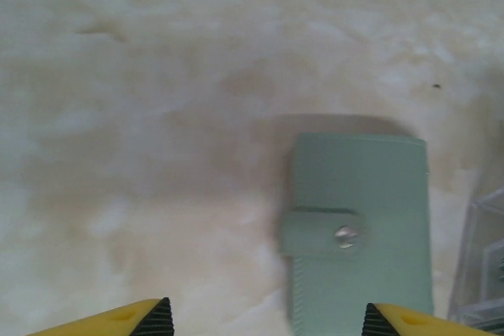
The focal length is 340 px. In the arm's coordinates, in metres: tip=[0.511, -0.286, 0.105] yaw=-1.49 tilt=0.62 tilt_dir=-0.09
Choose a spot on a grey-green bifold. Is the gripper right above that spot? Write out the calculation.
Grey-green bifold: pixel (361, 236)
Spot straight below the gripper: (249, 285)
Error right in the image ~ 0.054 m
Error up in the image ~ 0.026 m
Image right, in the arm's axes = (cos(yaw), sin(yaw)) = (cos(-1.49), sin(-1.49)) = (0.081, -0.997)
Image up, in the arm's axes = (-sin(yaw), cos(yaw)) = (0.997, 0.081)
Move = error right * image right + error up * image up = 0.054 * (0.081, -0.997) + 0.026 * (0.997, 0.081) = (0.030, -0.052) m
New position = tip + move = (0.511, -0.286) + (0.030, -0.052) = (0.541, -0.338) m
Distance to move = sqrt(0.030**2 + (-0.052)**2) = 0.060 m
Lined up (within 0.02 m)? 0.060 >= 0.02, so no
